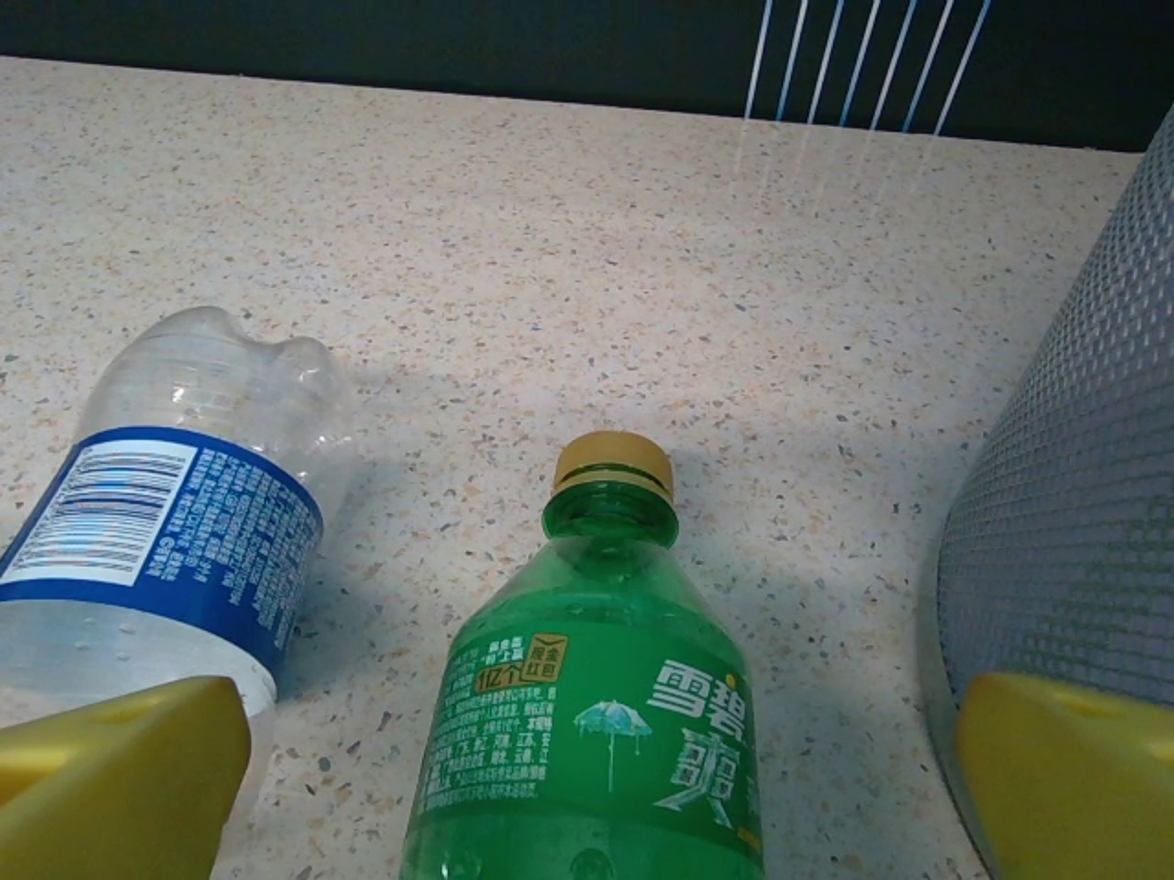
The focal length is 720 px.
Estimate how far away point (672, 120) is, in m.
0.402
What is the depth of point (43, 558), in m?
0.128
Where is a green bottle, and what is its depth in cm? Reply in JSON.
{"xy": [589, 756], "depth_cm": 10.7}
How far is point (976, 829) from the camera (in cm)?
15.6
